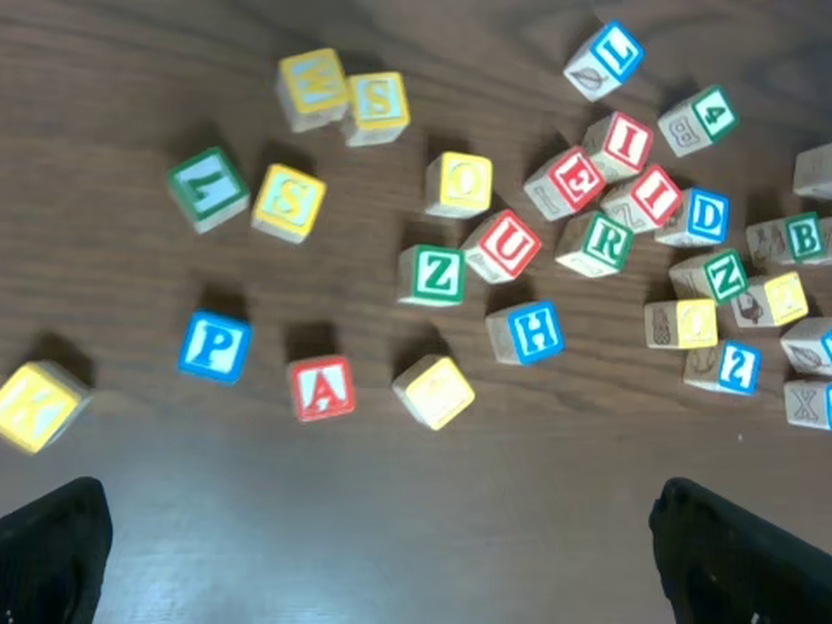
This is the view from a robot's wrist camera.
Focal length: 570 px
<question>distance camera the blue block at <221, 335>
A: 44.5cm B: 28.1cm</question>
<answer>B</answer>
<question>will need to grip the blue block at <221, 335>, how wide is it
A: 3.0cm B: 1.5cm</question>
<answer>A</answer>
<question>If you stretched a string from the blue block at <221, 335> straight to the yellow block at <697, 331>, how long would it be?
A: 7.1cm B: 14.3cm C: 28.8cm D: 3.5cm</question>
<answer>C</answer>
